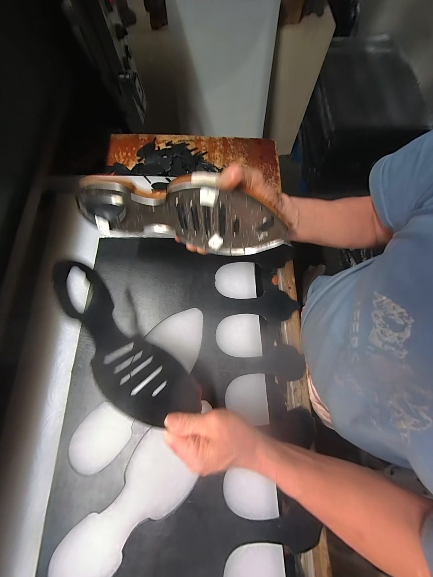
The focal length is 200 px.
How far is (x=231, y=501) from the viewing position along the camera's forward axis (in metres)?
0.30

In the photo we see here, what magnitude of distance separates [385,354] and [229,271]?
0.27 meters

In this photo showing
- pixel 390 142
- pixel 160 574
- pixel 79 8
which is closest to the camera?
pixel 160 574

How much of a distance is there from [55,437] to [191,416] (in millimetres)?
246

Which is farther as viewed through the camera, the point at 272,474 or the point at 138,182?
the point at 138,182

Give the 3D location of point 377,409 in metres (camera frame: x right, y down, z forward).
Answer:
(0.180, 0.135, 0.227)

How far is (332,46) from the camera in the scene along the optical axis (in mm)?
1241

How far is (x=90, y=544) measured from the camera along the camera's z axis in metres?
0.28

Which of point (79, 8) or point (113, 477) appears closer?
point (113, 477)

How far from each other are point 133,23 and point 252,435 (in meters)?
1.80

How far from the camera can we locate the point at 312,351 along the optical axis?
1.206 ft

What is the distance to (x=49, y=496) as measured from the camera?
11.78 inches

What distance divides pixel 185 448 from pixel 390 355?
0.802 ft

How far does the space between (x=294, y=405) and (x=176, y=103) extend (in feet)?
5.28

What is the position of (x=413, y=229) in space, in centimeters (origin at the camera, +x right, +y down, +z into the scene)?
(20.4, -6.2, 21.1)

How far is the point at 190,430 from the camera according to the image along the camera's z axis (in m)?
0.25

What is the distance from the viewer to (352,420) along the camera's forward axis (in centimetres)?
30.4

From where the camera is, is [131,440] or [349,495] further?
[131,440]

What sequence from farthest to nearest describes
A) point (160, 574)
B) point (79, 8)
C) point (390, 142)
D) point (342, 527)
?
point (390, 142), point (79, 8), point (160, 574), point (342, 527)

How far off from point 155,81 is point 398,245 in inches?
56.82

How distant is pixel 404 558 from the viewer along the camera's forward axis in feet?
0.70

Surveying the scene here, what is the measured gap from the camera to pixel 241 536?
28.8 cm

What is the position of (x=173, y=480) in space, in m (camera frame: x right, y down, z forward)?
(-0.064, 0.289, 0.306)
